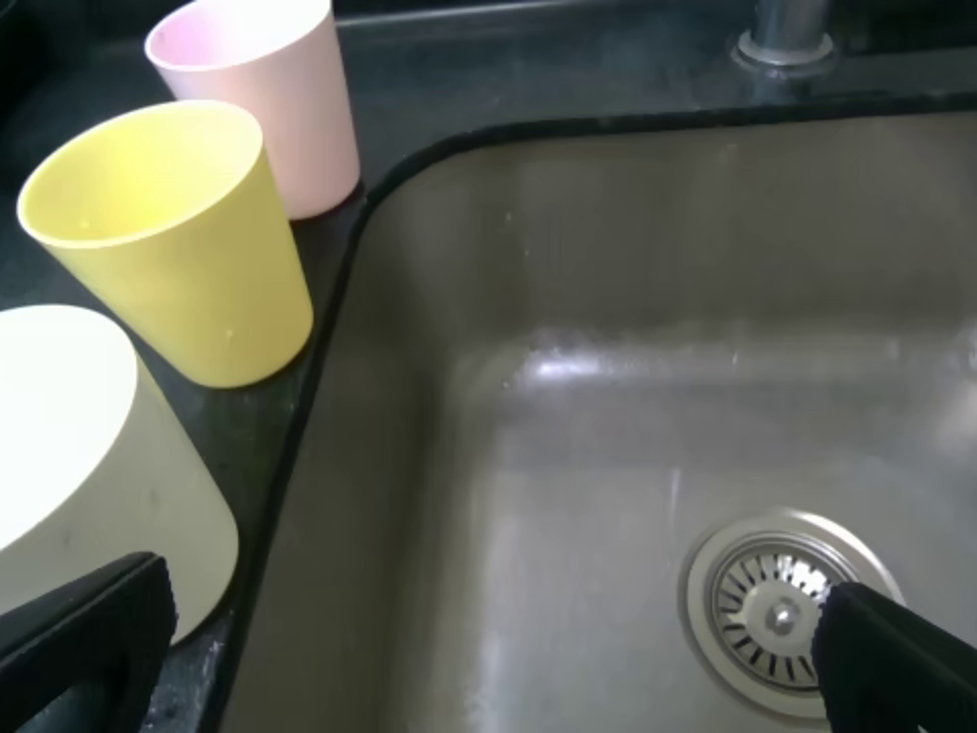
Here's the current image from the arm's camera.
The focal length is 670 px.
Question: find the forward offset of the white cup at 29,475 from the fingertips along the tool axis
Give it in centimetres. Answer in JSON.
Answer: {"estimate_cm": 3.8}

Question: Am I supposed to move up or down in my camera frame to point at the yellow cup at 151,204? Answer in JSON.
Answer: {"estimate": "up"}

Question: Is the white cup at 29,475 left or right of the robot hand? Answer in JSON.
Answer: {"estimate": "left"}

Question: Say the depth of the yellow cup at 151,204. Give it in centimetres. Answer in JSON.
Answer: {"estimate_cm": 24.5}

